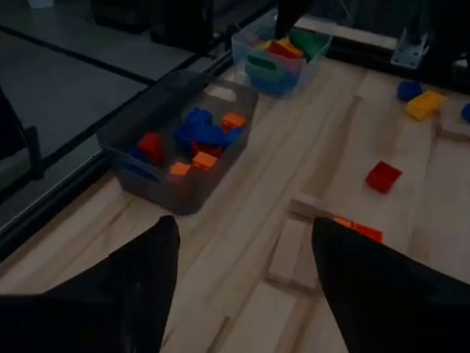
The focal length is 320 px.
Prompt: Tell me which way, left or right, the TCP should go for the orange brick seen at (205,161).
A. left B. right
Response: A

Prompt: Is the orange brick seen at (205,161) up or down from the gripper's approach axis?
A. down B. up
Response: A

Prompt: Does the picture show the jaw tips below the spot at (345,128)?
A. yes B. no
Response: A

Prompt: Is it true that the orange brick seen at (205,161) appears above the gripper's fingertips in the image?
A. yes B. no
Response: A

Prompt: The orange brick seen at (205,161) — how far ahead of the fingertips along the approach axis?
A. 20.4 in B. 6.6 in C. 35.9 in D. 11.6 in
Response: D

